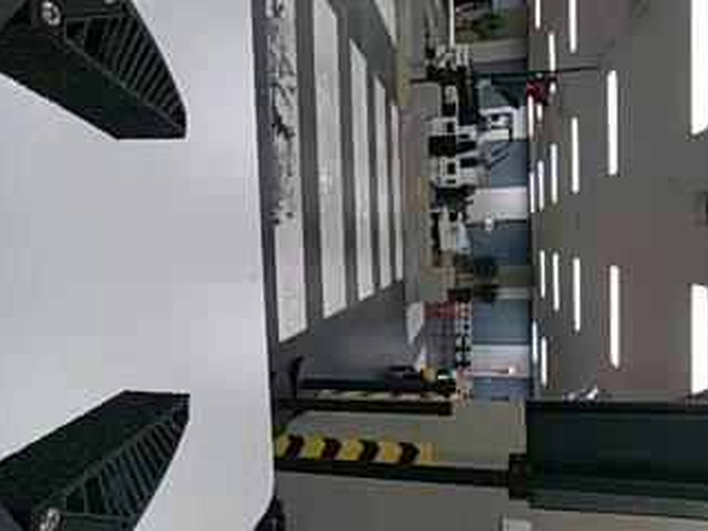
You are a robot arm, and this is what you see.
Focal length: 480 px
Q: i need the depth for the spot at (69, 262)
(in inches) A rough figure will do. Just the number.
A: 14
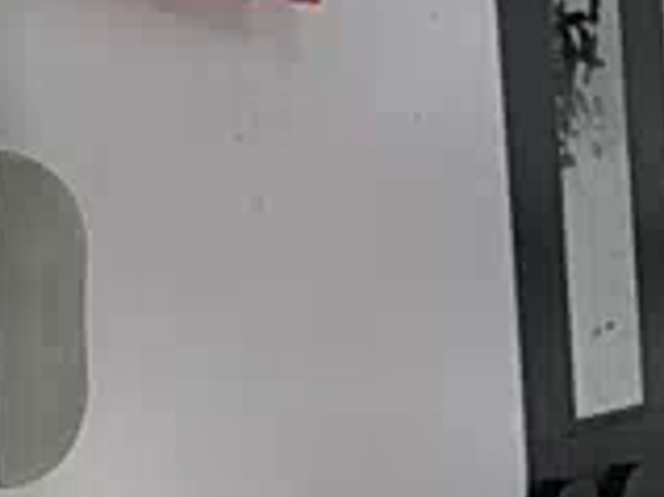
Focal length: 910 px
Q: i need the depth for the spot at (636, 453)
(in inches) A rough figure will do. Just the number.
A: 103
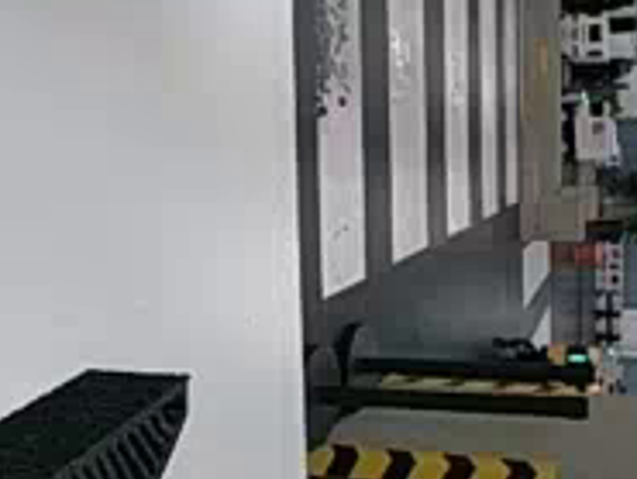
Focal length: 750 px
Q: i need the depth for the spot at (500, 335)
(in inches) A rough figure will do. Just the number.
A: 223
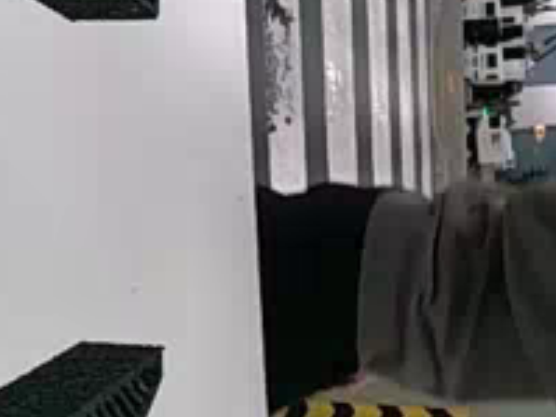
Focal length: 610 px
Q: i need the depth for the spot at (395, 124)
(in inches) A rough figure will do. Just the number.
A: 183
